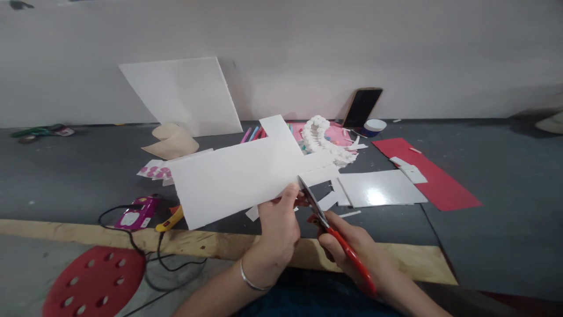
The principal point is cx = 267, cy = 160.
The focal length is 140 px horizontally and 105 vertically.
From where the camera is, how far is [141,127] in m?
0.655

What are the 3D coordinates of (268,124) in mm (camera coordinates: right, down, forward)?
(1, -83, 246)

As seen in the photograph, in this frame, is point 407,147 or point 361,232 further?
point 407,147

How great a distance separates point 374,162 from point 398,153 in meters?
0.093

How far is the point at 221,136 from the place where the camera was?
0.618 meters

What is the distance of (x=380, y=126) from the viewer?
47.1cm

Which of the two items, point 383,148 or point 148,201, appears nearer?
point 148,201

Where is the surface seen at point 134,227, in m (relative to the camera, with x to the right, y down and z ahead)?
(-0.330, 0.219, 0.350)

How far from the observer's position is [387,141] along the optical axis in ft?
1.590

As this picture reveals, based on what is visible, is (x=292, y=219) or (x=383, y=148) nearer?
(x=292, y=219)

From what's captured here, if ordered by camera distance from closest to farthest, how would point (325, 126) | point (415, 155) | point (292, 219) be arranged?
1. point (292, 219)
2. point (325, 126)
3. point (415, 155)

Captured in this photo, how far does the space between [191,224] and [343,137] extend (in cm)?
54.0

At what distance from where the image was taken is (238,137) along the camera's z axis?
63.8 centimetres

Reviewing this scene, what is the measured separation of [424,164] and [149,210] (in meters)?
0.791

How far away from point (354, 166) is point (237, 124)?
0.437 m

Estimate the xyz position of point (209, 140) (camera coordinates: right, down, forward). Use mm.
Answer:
(-256, -114, 618)

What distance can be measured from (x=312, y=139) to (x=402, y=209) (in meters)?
0.312

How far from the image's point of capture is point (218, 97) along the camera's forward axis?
17.94 inches

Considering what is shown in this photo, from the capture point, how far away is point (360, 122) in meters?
0.520

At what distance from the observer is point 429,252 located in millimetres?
294

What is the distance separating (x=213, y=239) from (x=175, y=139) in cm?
38.0

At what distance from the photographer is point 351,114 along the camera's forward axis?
0.496 metres

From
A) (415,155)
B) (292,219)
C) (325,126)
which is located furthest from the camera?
(415,155)
